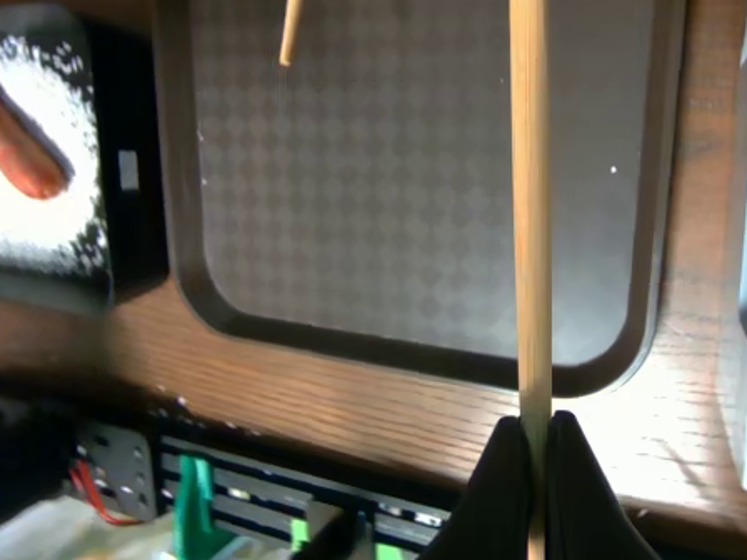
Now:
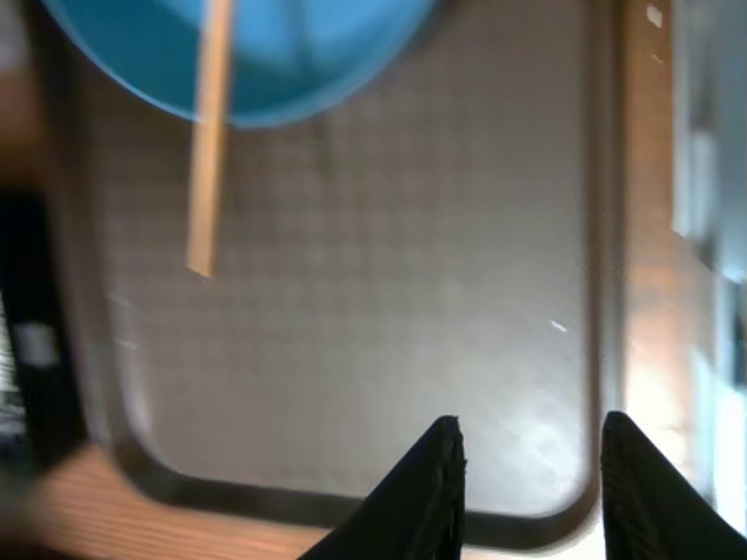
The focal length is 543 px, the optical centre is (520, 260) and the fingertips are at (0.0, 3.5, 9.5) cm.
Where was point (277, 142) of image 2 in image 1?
out of view
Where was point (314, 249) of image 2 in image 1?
[386, 91]
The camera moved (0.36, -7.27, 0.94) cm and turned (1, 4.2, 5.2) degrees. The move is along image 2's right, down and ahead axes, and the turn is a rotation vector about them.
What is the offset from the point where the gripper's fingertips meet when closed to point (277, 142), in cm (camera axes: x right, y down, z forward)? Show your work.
In image 1: out of view, so can't triangulate
Depth by eye ~ 27.1 cm
Right of the camera = (x - centre x) * depth / focal length = (277 - 520) * 27.1 / 543 = -12.1 cm
Down from the camera = (y - centre y) * depth / focal length = (142 - 260) * 27.1 / 543 = -5.9 cm
Offset = (right, down, depth) - fingertips = (-12.1, -5.9, 27.1) - (0.0, 3.5, 9.5) = (-12.1, -9.4, 17.6) cm
Between the fingers? no
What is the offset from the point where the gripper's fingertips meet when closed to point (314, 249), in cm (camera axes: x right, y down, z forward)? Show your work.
In image 1: (386, 91)
Lens distortion: small
Corrected for the turn = (386, 91) rotated by (-1, -4.2, -5.2) degrees = (329, 113)
Shift in y = 113 - 249 = -136 px
Pixels from centre = 113 - 260 = -147 px
Depth = (focal length * move down - pixels from centre * move ahead) / shift = (543 * (-7.27) - (-147) * 0.94) / (-136) = (-3947.61 - (-138.18)) / (-136) = -3809.43 / (-136) = 28.0 cm
Right of the camera = (x - centre x) * depth / focal length = (314 - 520) * 28.0 / 543 = -10.6 cm
Down from the camera = (y - centre y) * depth / focal length = (249 - 260) * 28.0 / 543 = -0.6 cm
Offset = (right, down, depth) - fingertips = (-10.6, -0.6, 28.0) - (0.0, 3.5, 9.5) = (-10.6, -4.1, 18.5) cm
Between the fingers? no
